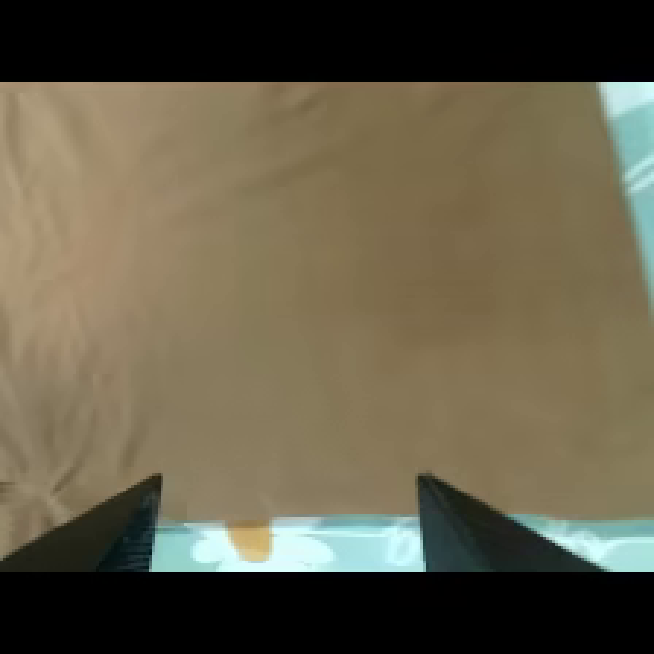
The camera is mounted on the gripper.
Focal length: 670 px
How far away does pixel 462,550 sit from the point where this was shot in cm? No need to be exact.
16cm
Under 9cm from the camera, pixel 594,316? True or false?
false
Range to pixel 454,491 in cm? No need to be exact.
18cm
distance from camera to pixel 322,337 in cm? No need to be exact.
30cm
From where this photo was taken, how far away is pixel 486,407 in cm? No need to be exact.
25cm
